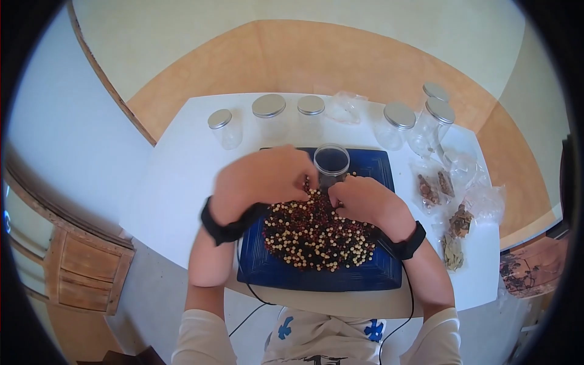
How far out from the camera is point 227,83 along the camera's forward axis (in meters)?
1.199

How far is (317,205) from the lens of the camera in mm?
370

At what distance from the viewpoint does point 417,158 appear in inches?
16.25

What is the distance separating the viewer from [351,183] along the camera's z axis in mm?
287

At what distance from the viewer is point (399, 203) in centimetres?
23.3

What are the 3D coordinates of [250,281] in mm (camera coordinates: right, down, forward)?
(-74, 187, 314)

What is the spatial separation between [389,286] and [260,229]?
27.7 cm

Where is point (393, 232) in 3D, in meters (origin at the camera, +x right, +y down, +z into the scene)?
(0.147, 0.072, 0.230)

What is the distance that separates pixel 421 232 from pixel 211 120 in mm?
500

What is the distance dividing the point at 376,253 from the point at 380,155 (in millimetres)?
225

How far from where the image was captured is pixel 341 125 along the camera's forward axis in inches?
19.01

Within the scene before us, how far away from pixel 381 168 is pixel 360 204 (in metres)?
0.176

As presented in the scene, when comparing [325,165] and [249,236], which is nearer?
[249,236]

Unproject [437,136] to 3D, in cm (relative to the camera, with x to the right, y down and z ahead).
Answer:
(44.2, -13.6, 41.9)

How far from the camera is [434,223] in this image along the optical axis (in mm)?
327

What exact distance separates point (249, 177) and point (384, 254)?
29.2cm

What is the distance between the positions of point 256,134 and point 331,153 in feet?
0.749

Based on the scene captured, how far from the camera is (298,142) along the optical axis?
0.477 m

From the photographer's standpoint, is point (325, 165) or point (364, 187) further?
point (325, 165)

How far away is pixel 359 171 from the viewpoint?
1.349ft
